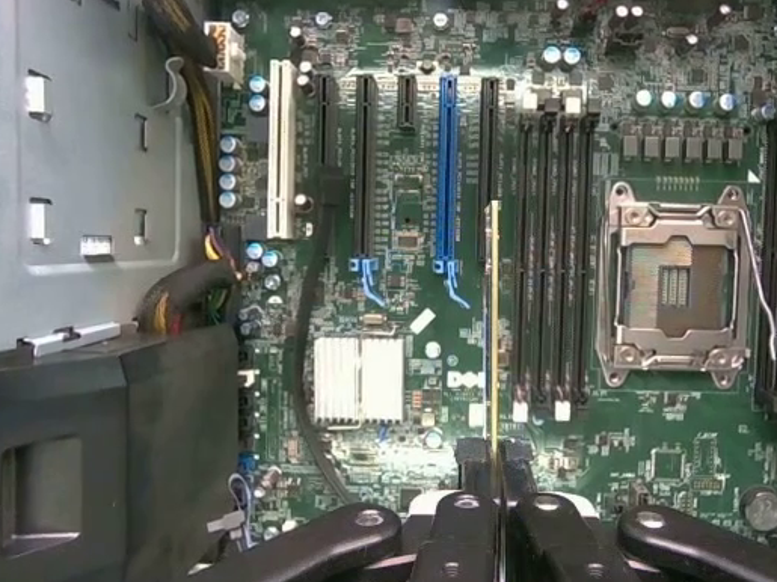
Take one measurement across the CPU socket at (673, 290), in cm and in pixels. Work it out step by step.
Real size ≈ 8.4 cm
Edges: (671, 370), (676, 202)
Size in pixels = √((676 − 671)² + (370 − 202)²) = 168 px
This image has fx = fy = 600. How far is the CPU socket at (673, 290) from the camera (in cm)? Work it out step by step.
Depth = focal length × real size ÷ size in pixels = 600 × 8.4 ÷ 168 = 30.0 cm
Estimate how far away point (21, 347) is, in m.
0.17
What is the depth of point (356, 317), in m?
0.30
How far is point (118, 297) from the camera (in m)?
0.23
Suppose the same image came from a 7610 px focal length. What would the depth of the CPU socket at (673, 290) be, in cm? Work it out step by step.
Depth = focal length × real size ÷ size in pixels = 7610 × 8.4 ÷ 168 = 380.5 cm
